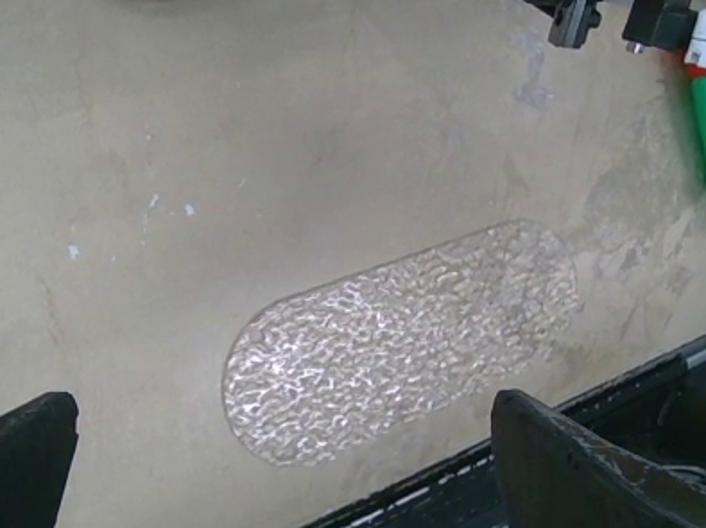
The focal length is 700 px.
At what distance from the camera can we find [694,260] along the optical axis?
626 mm

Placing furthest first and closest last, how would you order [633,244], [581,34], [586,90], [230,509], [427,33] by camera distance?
[633,244] → [586,90] → [427,33] → [230,509] → [581,34]

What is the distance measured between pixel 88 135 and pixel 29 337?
119 millimetres

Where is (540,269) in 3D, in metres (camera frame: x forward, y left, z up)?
(0.547, -0.145, -0.004)

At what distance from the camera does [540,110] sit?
531 millimetres

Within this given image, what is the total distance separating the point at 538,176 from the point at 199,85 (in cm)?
26.5

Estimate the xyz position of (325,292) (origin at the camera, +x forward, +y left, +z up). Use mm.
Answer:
(465, 19, -19)

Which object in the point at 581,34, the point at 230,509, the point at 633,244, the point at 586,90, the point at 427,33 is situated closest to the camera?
the point at 581,34

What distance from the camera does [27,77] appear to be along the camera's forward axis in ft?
1.216

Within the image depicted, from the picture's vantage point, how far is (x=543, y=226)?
0.545 metres

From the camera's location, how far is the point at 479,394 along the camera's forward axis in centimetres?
53.4

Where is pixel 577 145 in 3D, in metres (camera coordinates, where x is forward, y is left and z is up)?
(0.551, -0.174, 0.091)

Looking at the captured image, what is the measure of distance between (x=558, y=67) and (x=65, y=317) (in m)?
0.392

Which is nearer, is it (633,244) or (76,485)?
(76,485)

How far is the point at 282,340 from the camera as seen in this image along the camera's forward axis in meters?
0.454

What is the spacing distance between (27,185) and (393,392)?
0.276 metres

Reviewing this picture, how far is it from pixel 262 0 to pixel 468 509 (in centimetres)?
39.4

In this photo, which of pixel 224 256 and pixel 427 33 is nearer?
pixel 224 256

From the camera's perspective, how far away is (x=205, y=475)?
44.0 centimetres

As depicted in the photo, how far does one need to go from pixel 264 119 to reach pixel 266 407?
0.185 meters

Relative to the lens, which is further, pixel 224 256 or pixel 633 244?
pixel 633 244

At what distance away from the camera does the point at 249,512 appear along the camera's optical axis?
0.457 metres

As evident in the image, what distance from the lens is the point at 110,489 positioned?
0.413 metres
